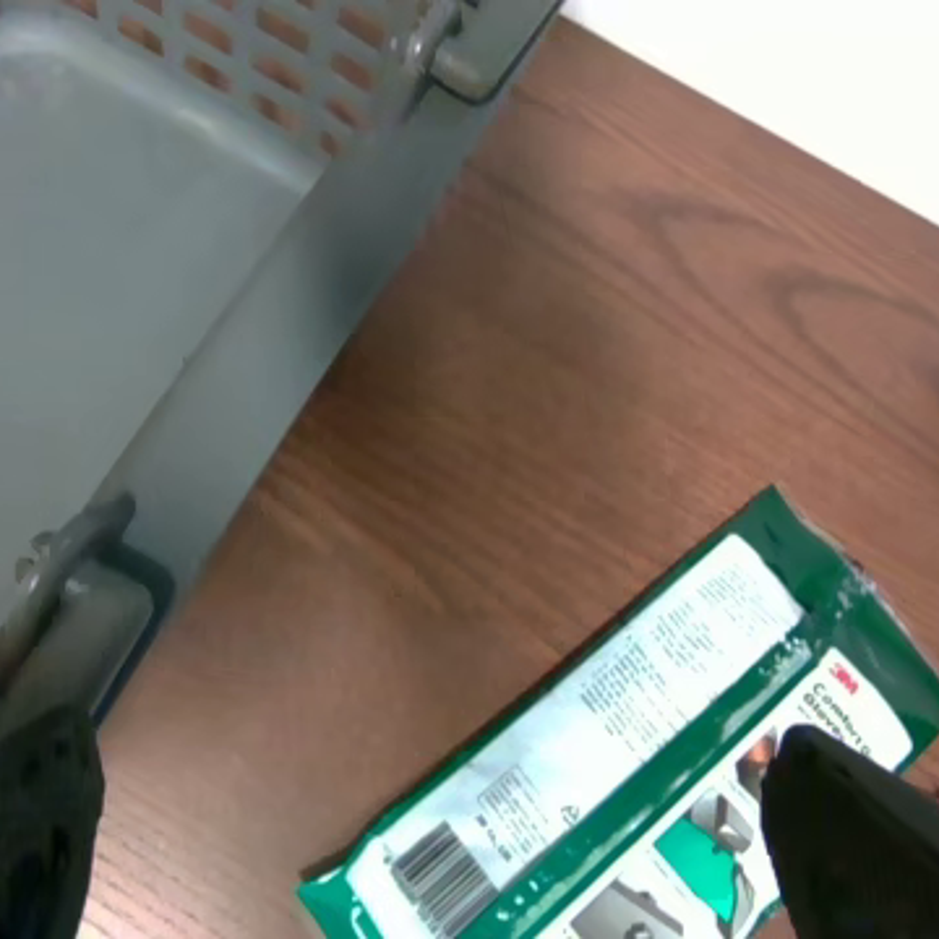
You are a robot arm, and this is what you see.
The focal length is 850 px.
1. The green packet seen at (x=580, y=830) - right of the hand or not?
yes
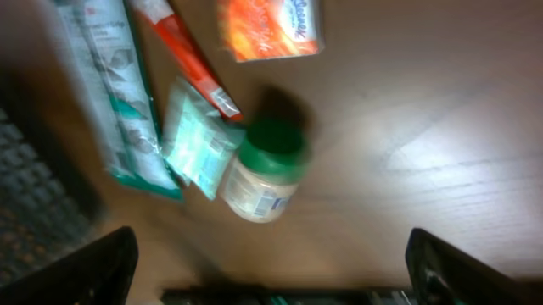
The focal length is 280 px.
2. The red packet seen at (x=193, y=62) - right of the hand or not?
no
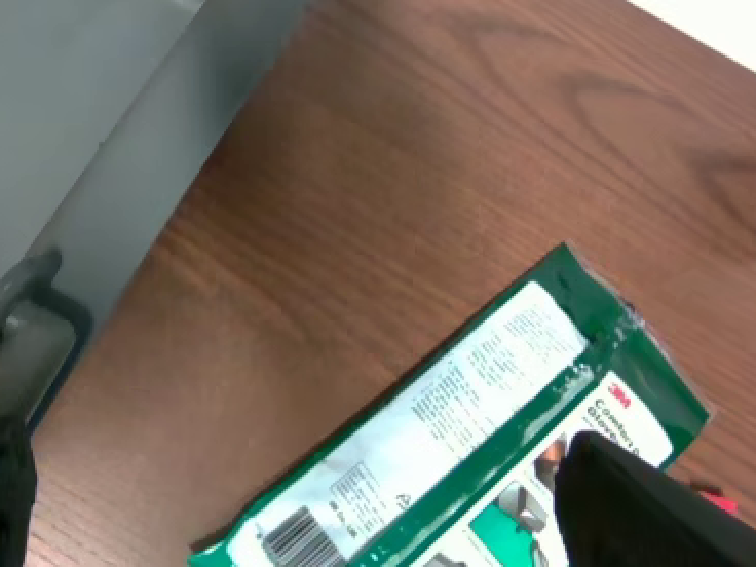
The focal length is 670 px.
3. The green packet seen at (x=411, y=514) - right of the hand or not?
yes
